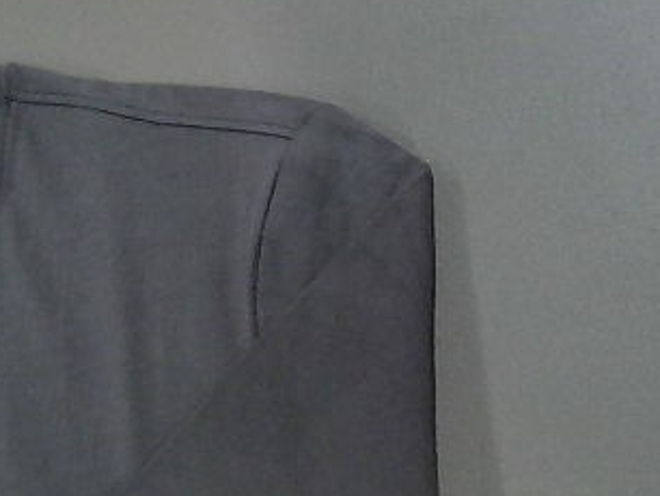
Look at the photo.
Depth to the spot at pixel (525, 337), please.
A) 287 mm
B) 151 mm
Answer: A)
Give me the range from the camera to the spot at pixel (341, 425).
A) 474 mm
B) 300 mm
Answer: B)
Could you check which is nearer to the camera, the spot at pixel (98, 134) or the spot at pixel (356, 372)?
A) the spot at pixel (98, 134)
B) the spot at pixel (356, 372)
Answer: B)
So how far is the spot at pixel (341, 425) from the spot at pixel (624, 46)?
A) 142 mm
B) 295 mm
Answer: A)
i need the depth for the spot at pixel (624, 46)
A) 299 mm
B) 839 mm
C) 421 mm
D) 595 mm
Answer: A)
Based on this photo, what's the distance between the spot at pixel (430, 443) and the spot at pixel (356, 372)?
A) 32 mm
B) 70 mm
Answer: A)
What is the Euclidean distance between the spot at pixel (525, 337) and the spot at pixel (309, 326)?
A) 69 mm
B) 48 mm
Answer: A)
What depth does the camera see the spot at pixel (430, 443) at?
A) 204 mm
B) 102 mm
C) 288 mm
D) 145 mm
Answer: C)
